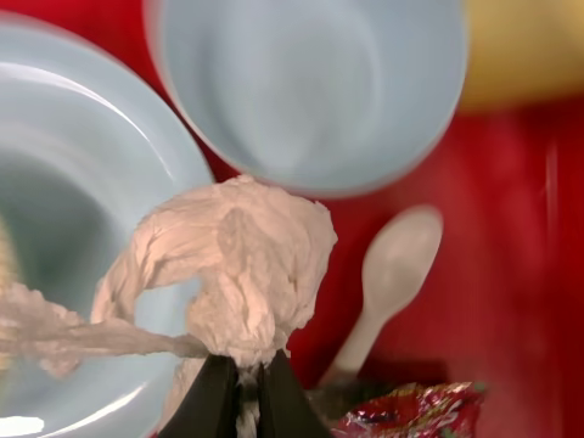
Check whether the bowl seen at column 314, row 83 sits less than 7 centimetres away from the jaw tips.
no
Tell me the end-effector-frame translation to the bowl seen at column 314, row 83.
right by 3.0 centimetres, up by 4.9 centimetres, forward by 12.5 centimetres
